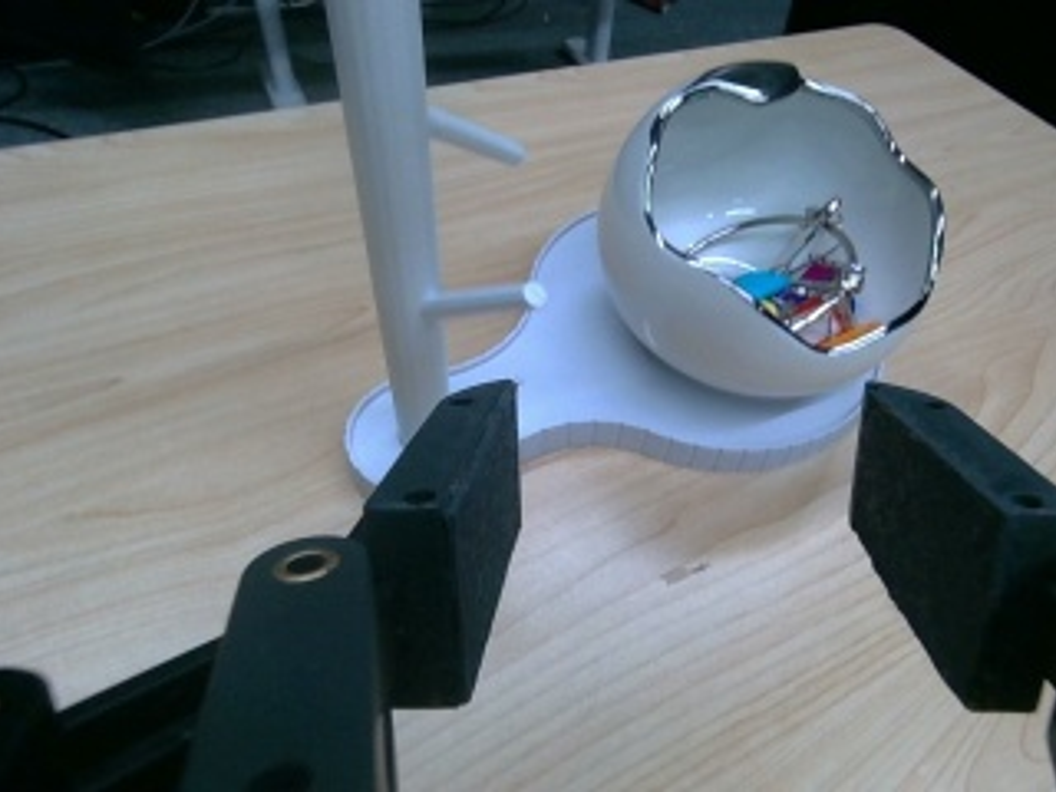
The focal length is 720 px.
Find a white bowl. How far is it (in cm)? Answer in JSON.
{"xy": [757, 143], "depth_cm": 31.5}
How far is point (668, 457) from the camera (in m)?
0.291
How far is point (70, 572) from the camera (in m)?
0.231
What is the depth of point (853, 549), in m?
0.280
